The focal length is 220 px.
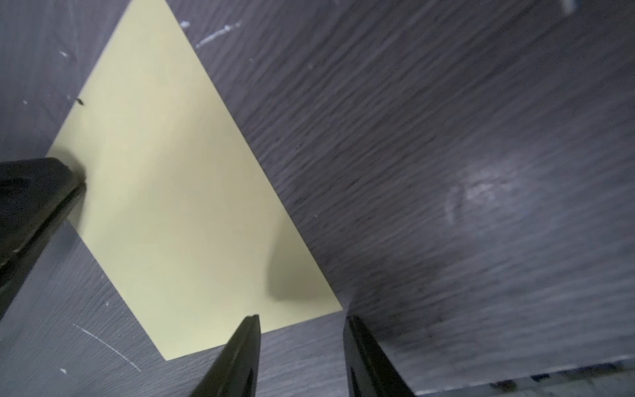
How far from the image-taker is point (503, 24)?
0.055 meters

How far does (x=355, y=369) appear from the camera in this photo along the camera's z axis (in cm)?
8.3

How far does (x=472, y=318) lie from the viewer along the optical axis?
78mm

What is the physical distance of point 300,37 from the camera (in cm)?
7.0

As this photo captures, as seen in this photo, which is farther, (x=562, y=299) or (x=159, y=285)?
(x=159, y=285)

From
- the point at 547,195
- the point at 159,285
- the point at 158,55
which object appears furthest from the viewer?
the point at 159,285

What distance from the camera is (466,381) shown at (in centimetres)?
8.6

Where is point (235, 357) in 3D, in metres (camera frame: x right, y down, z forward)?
(-0.023, 0.048, 0.072)

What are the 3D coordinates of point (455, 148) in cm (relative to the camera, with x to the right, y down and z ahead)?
(4.4, -1.4, 6.6)

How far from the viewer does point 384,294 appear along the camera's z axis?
0.285 feet

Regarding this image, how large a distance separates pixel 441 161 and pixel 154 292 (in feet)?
0.536

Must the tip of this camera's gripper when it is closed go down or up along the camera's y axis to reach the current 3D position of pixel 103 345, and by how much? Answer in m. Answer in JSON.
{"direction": "down", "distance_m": 0.060}

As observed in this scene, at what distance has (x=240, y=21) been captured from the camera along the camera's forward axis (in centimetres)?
7.4

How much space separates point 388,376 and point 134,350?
0.191m

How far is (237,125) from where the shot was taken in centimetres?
8.6

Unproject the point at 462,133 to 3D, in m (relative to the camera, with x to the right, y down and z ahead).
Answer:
(0.045, -0.018, 0.064)

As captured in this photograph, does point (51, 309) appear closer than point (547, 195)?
No

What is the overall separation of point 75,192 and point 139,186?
40 mm

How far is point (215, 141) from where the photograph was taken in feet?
0.299

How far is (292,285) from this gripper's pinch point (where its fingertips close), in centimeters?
1.7

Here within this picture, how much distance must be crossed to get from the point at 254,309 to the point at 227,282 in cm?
1.8

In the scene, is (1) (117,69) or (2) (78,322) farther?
(2) (78,322)

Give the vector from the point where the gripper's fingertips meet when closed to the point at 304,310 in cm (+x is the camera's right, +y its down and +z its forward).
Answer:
(-0.2, -0.4, 0.7)

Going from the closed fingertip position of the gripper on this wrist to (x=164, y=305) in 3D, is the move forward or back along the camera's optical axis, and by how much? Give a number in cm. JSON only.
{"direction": "forward", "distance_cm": 4.1}

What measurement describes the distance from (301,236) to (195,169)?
5.5 cm

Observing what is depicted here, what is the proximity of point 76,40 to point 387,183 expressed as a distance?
0.478 ft

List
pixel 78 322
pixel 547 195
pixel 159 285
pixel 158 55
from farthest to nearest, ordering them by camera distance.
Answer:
pixel 78 322
pixel 159 285
pixel 158 55
pixel 547 195
